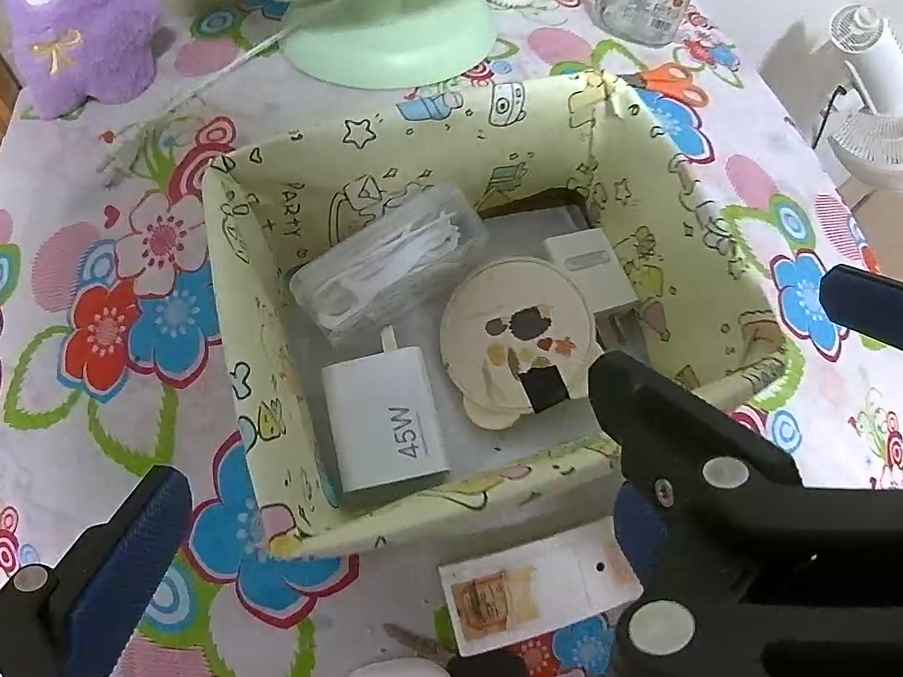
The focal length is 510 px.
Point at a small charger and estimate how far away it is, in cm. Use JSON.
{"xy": [382, 403], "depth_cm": 21.2}
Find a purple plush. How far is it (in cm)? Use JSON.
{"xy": [83, 17], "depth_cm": 26.4}
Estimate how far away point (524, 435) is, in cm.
23.5
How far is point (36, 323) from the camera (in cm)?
26.6
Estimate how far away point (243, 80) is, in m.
0.342
